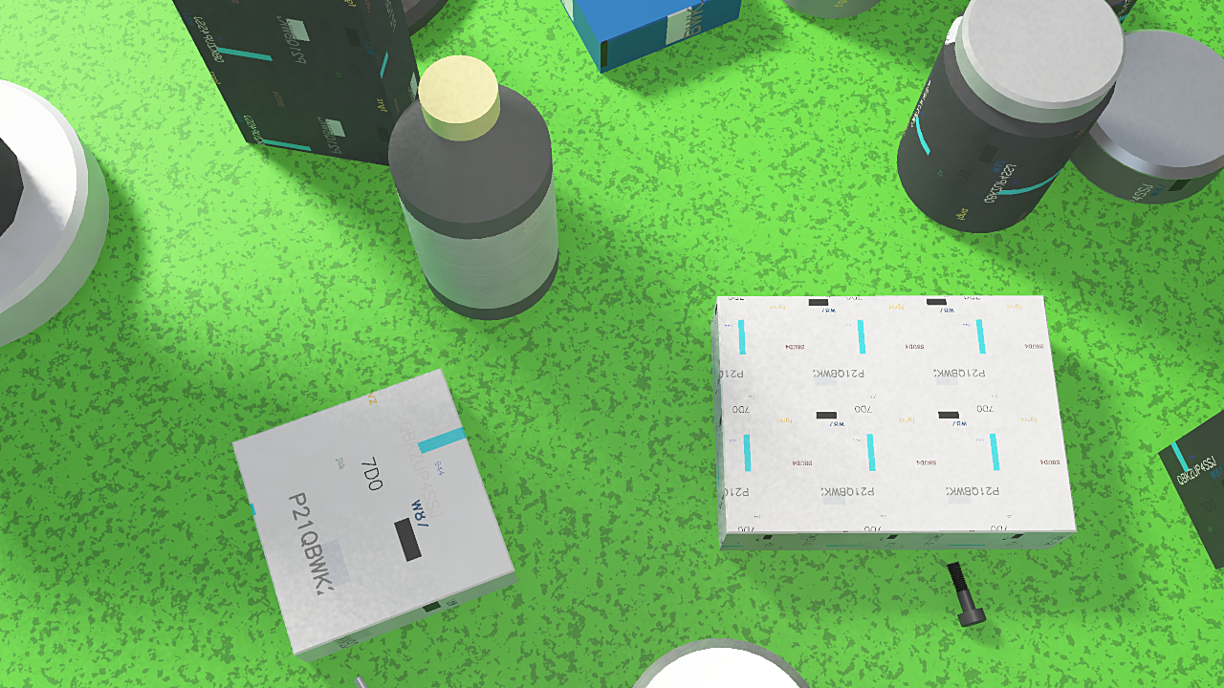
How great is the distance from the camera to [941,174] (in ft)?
1.90

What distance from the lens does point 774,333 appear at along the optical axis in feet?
1.83

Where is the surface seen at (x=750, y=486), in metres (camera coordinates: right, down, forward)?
(0.059, 0.061, 0.533)

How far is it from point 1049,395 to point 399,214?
319mm

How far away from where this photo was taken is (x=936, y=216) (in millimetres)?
610

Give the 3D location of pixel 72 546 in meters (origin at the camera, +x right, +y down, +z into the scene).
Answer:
(-0.242, 0.091, 0.559)

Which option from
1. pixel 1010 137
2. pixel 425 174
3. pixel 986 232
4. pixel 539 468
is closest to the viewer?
pixel 425 174

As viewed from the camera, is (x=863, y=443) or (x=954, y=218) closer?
(x=863, y=443)

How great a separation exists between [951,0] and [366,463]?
15.48 inches

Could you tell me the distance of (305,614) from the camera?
0.52 metres

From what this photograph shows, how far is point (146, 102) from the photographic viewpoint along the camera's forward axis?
2.103ft

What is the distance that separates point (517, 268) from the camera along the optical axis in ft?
1.82

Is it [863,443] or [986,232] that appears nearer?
[863,443]

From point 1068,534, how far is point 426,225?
0.991ft

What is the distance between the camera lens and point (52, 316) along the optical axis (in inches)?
23.37

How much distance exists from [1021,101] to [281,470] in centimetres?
35.0

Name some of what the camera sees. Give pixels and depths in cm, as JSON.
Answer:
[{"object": "jar", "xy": [1008, 108], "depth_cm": 51.8}]

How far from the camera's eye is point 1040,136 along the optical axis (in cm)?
52.6
